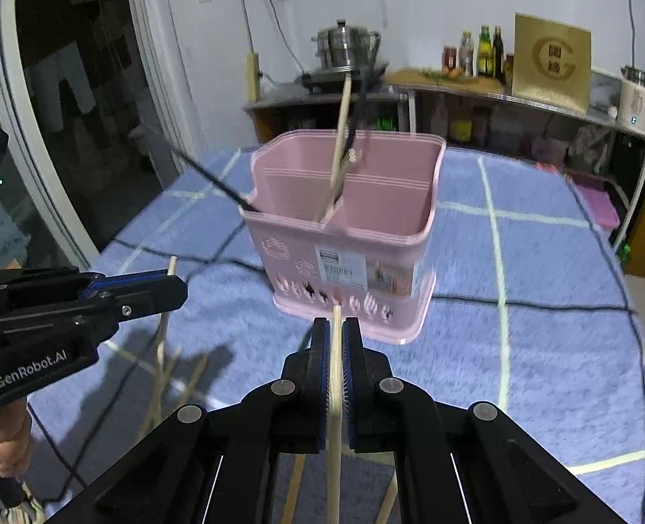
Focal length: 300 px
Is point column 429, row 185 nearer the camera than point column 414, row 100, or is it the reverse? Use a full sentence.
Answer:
Out of point column 429, row 185 and point column 414, row 100, closest to the camera is point column 429, row 185.
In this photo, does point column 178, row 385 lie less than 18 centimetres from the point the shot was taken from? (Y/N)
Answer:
N.
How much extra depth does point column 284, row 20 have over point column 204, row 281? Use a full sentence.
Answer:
Relative to the camera, point column 284, row 20 is deeper than point column 204, row 281 by 90.2 centimetres.
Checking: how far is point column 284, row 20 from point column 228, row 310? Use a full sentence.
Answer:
Measured point to point, point column 284, row 20 and point column 228, row 310 are 164.2 centimetres apart.
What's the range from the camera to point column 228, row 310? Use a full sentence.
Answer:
In camera coordinates, point column 228, row 310 has a depth of 29.9 centimetres.
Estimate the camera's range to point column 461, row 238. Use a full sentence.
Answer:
Measured from the camera, point column 461, row 238 is 32.1 centimetres away.
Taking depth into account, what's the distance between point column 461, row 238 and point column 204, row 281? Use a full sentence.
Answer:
The 3D distance between point column 461, row 238 and point column 204, row 281 comes to 30.0 centimetres.
